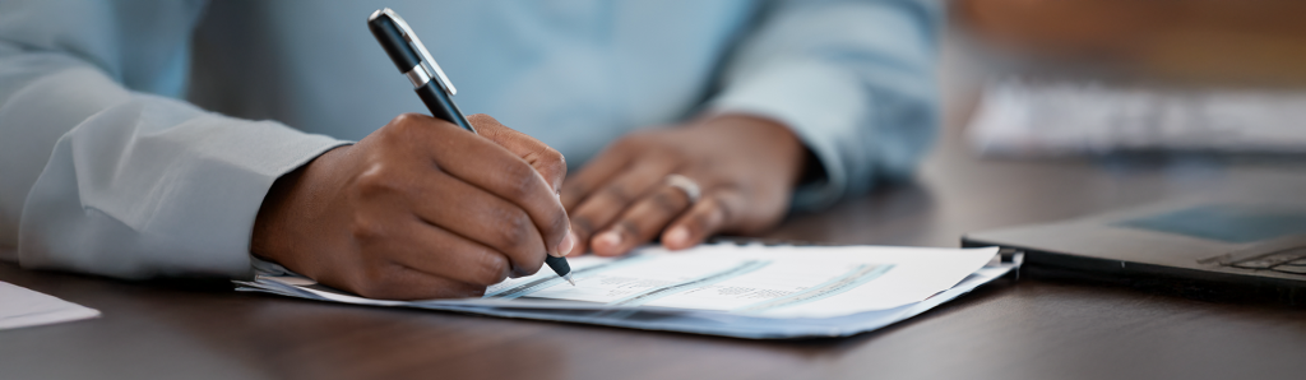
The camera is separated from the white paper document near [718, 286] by 0.42 meters.
